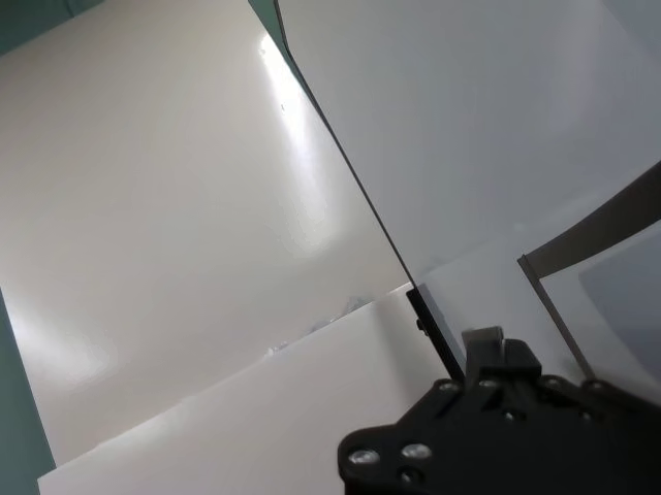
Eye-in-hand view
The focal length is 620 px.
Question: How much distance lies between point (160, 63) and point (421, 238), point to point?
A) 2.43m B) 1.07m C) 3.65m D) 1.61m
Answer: B)

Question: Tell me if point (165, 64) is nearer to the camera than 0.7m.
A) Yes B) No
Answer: B)

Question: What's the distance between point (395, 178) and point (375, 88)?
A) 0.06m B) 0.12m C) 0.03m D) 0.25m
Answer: B)

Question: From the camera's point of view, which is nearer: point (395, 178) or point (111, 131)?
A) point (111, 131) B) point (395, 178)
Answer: B)

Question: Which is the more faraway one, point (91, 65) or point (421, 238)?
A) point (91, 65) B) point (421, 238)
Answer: A)

